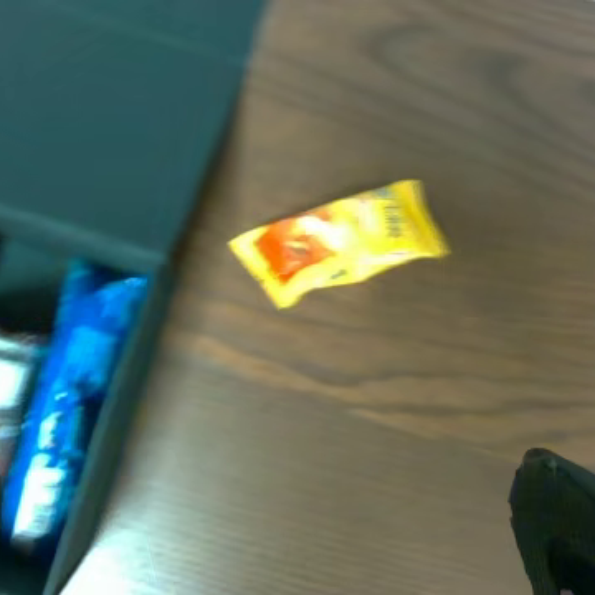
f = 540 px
[request] Lateral offset direction of the dark box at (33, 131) relative to the TCP: left or right?
[reply] left
[request] Find the left/right offset of the small yellow packet relative to the tips of the gripper.
[reply] right by 4.7 cm
[request] Give the along-axis distance from the fingertip plane to the dark box.
[reply] approximately 25.3 cm
[request] What's the range from the camera to the small yellow packet?
[reply] approximately 34.4 cm
[request] how far is the dark box off the gripper line vertically in the hand cam
[reply] up by 2.8 cm
